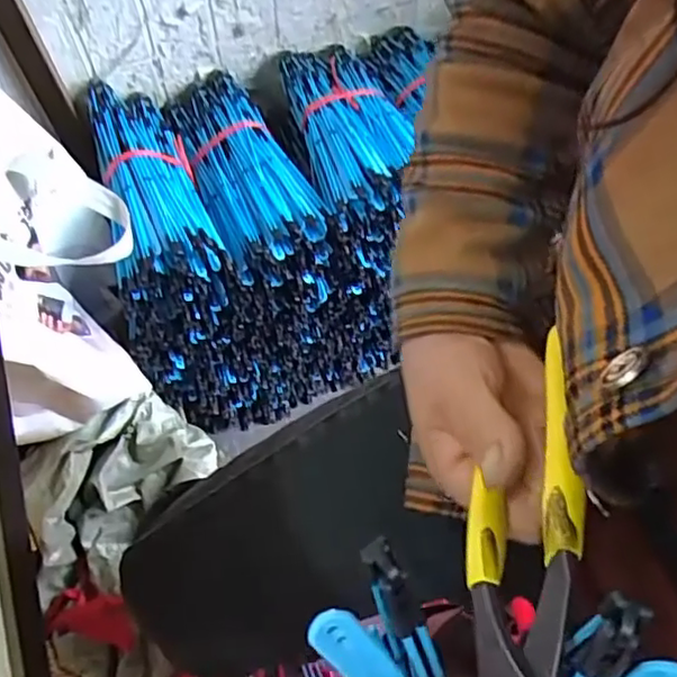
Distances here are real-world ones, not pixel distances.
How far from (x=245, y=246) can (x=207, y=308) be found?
0.306 feet

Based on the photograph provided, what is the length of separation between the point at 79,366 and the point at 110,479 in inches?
7.18

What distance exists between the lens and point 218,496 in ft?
1.375

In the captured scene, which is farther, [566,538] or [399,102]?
[399,102]

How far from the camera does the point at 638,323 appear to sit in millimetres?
197

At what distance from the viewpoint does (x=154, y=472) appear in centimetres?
84.5

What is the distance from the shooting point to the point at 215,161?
805 millimetres

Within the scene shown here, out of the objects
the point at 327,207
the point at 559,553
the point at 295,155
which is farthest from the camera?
the point at 295,155

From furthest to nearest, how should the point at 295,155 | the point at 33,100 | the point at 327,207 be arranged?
the point at 295,155, the point at 33,100, the point at 327,207

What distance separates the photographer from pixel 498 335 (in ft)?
1.025

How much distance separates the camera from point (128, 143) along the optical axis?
76.7 cm

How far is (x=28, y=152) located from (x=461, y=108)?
0.484 m

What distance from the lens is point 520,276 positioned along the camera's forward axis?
324 mm

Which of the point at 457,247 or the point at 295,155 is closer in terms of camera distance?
the point at 457,247

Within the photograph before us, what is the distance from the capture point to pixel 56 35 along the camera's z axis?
772mm

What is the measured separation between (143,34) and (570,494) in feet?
2.566

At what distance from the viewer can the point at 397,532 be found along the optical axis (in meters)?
0.410

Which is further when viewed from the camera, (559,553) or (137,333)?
(137,333)

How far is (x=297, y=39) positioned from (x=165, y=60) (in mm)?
172

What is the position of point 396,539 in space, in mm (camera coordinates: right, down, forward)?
(35, 121, 409)

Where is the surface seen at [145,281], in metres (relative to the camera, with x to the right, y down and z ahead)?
(-0.195, -0.057, 0.691)

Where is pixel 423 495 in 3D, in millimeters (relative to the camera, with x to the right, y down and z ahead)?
(47, 86, 373)

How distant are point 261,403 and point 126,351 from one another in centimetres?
26.3
